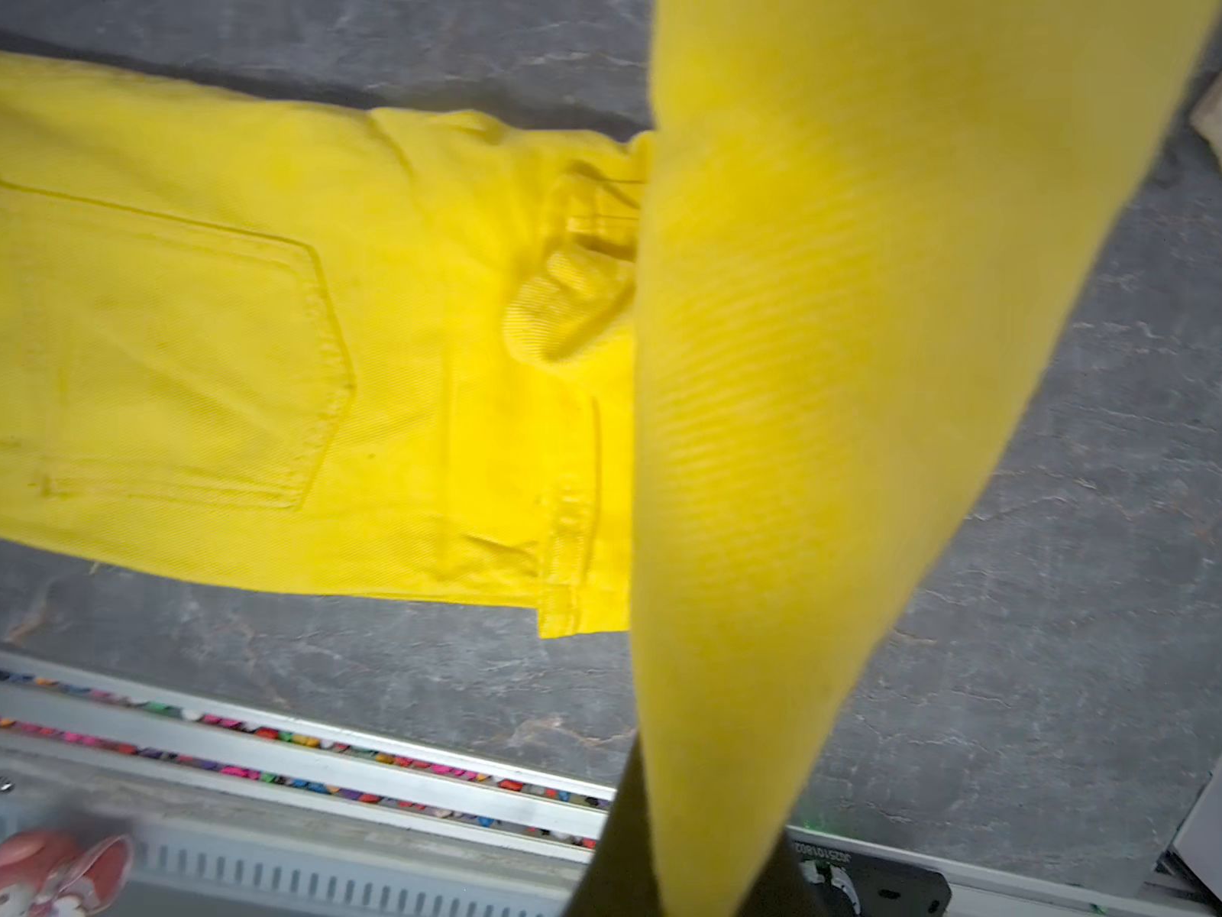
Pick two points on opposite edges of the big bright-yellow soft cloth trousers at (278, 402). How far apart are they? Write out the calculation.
Actual size: about 21.4 cm
Edges: (255, 589), (316, 106)
Size in the image = sqrt((316 - 255)^2 + (589 - 106)^2) = 487 px
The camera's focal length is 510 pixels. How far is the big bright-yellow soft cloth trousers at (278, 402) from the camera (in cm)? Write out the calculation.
Distance from the camera = focal length * actual size / size in the image = 510 * 21.4 / 487 = 22.4 cm
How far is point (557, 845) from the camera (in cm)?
6.3
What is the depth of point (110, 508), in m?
0.24
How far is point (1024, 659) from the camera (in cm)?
31.9
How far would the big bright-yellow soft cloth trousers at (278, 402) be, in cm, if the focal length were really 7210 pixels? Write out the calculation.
Distance from the camera = focal length * actual size / size in the image = 7210 * 21.4 / 487 = 316.8 cm
